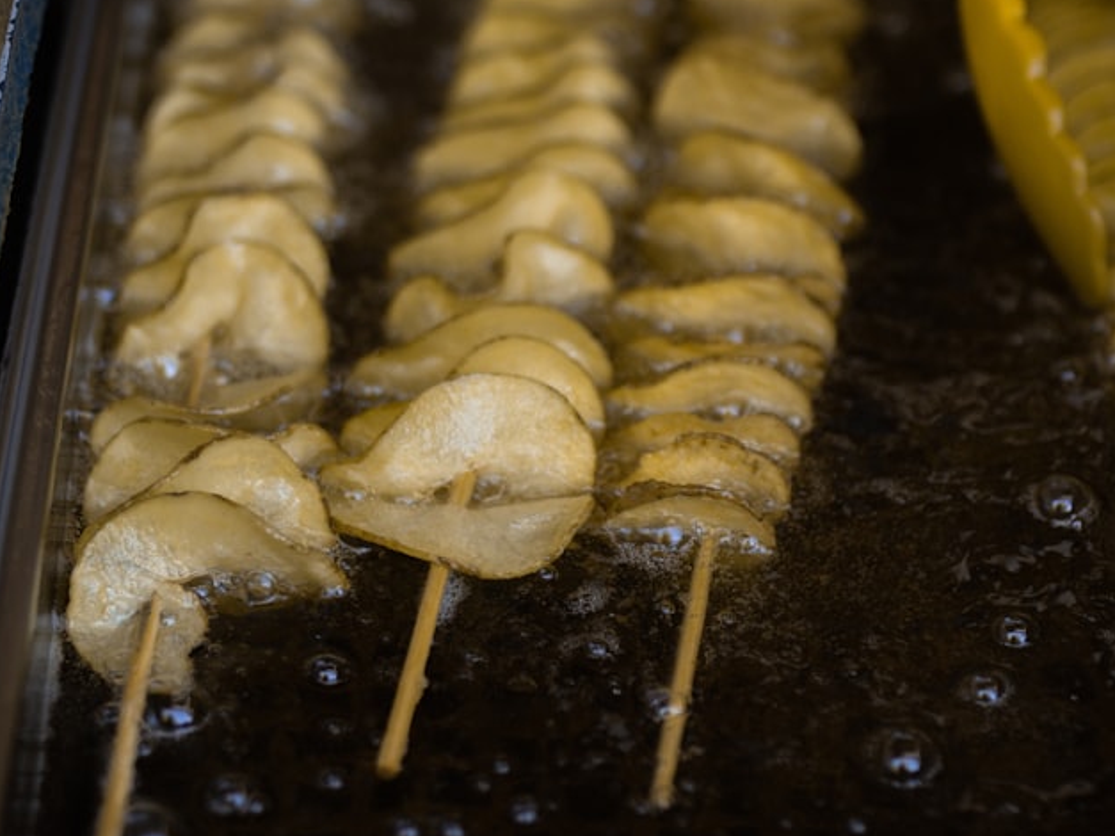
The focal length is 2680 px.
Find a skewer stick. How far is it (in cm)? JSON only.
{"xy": [134, 694], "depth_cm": 55.3}
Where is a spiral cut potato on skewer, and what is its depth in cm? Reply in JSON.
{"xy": [223, 317], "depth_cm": 64.6}
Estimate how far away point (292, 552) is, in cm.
58.6
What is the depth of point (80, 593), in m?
0.572
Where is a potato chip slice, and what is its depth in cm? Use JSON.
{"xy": [169, 571], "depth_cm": 57.9}
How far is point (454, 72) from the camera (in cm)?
77.9
